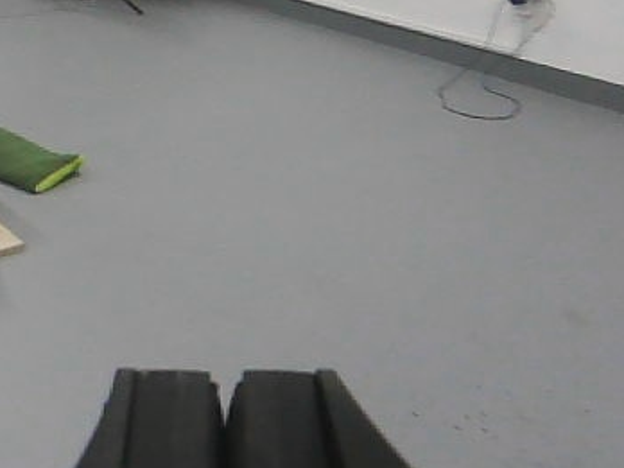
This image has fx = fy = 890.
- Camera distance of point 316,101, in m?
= 3.20
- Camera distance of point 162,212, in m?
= 2.28
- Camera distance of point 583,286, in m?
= 2.11
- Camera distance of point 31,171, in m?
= 2.35
